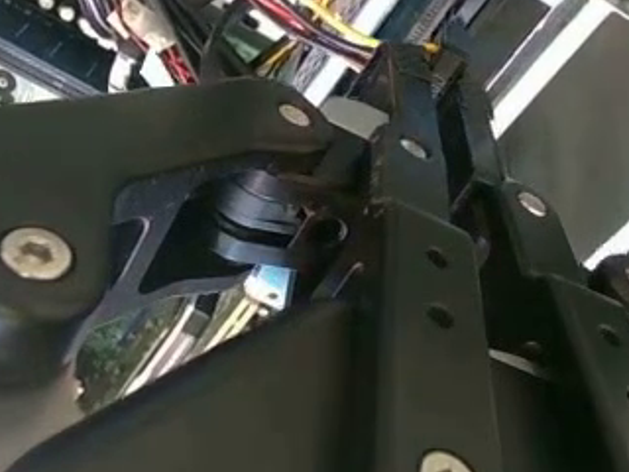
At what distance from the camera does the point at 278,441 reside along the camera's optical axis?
7.0 cm

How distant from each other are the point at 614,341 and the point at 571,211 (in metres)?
0.17

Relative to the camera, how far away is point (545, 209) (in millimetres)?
127

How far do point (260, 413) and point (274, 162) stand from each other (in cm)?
4.4

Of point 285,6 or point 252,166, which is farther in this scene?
point 285,6

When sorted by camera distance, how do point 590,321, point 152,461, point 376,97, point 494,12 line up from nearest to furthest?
point 152,461
point 590,321
point 376,97
point 494,12

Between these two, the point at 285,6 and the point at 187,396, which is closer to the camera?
the point at 187,396

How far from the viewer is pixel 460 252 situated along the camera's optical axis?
0.10 metres

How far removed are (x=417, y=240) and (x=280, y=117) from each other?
3.2 centimetres

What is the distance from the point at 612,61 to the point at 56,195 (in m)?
0.24

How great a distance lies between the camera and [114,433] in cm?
6.5

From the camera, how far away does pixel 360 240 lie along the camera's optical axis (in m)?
0.10

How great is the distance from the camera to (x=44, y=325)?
6.9cm

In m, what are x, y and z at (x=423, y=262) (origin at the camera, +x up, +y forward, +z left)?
(-0.003, 0.090, -0.013)

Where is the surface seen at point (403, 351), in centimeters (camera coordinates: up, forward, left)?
(-1.1, 7.6, -0.9)

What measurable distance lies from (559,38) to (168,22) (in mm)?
151

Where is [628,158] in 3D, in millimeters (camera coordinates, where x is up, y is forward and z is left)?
(23, 232, -96)

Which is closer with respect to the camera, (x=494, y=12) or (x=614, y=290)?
(x=614, y=290)

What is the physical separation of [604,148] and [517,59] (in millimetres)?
91

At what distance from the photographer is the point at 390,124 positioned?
4.89 inches

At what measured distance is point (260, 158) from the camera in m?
0.10

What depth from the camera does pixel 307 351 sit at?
81 mm

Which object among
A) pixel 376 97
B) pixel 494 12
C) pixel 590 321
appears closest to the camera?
pixel 590 321
